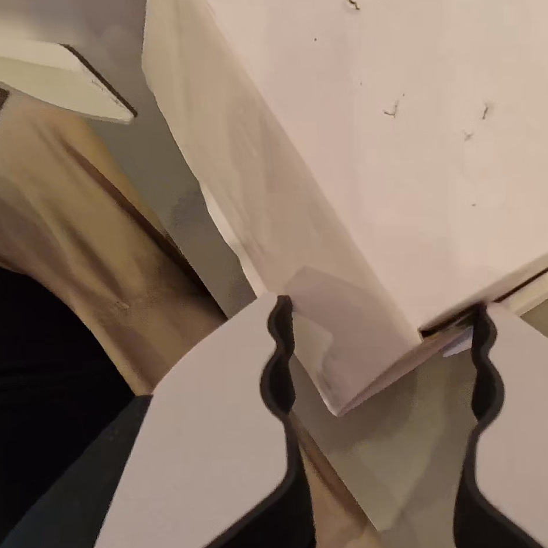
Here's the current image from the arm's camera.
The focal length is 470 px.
Query: Need the farther of the box @ <457, 71> and point <47, 166> from the camera.
Result: The farther one is point <47, 166>.
Query: Give me the range from the camera to point <118, 393>.
Result: It's 0.276 m away.
Query: does point <452, 123> exceed 0.2 m in distance from the camera
Result: no
